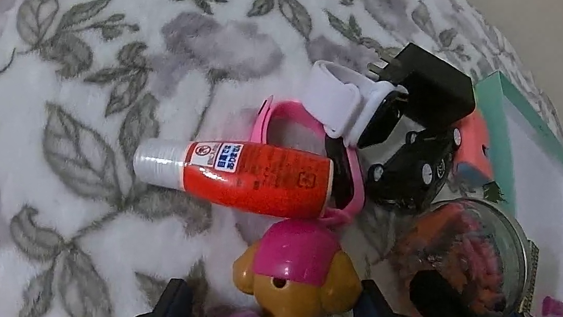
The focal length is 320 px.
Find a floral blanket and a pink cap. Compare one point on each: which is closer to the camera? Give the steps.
Floral blanket: at (84, 4), depth ≈ 13.3 cm
Pink cap: at (298, 251), depth ≈ 11.0 cm
Comparison: 11.0 < 13.3
Closer: pink cap
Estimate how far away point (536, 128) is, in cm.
25.4
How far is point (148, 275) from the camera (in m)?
0.119
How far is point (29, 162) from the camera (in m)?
0.110
